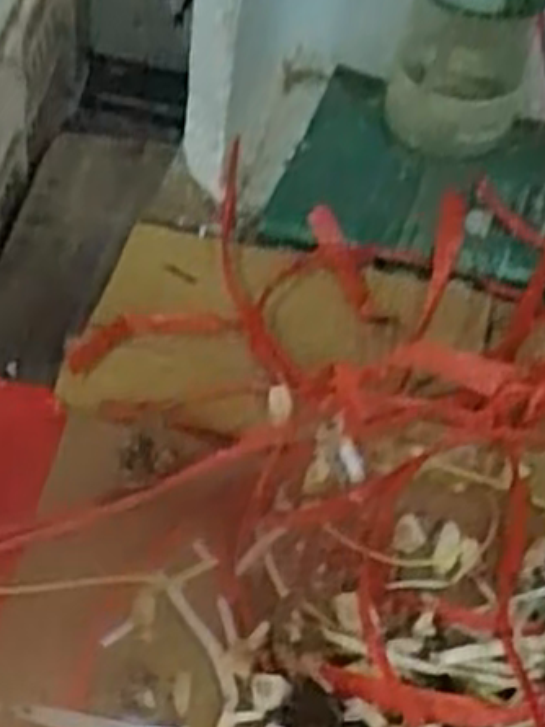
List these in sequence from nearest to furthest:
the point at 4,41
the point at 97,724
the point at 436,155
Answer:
the point at 97,724 < the point at 4,41 < the point at 436,155

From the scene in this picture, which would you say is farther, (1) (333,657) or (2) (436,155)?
(2) (436,155)

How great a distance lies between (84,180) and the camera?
33.28 inches

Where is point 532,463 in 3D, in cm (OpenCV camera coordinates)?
(13.8, 5.5, 66.5)

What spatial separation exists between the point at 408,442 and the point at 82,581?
0.200 m

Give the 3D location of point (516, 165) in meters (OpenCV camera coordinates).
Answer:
(0.162, -0.130, 0.868)

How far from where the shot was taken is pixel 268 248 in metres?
0.777

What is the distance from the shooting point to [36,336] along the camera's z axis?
0.694 m

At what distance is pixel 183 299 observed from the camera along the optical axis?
0.738 m

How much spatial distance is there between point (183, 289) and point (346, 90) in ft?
0.785

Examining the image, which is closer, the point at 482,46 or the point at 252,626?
the point at 252,626

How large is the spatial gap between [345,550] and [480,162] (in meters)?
0.380

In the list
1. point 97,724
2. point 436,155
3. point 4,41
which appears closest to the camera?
point 97,724

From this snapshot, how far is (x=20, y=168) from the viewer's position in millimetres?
848

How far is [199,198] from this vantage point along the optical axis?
2.591ft

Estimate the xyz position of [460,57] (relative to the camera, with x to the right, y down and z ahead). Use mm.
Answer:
(127, -208, 897)

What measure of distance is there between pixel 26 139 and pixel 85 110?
0.555 ft

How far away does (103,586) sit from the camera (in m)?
0.567

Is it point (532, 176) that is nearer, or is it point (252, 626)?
point (252, 626)

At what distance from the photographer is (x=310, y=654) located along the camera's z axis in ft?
1.780

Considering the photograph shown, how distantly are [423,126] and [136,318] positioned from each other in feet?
0.890

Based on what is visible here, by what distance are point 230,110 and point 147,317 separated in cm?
16.2

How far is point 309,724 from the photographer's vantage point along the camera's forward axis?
1.726 feet
